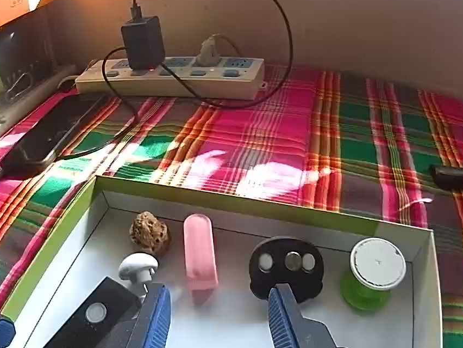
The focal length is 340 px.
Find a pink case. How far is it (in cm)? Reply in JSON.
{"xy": [200, 250], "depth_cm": 20.1}
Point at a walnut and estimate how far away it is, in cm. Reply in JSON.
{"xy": [151, 230], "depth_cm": 21.1}
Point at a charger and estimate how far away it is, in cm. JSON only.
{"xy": [143, 43], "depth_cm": 38.1}
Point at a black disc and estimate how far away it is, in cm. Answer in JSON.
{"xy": [287, 267], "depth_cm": 18.6}
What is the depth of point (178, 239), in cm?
23.7
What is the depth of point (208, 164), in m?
0.295
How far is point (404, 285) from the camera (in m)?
0.192
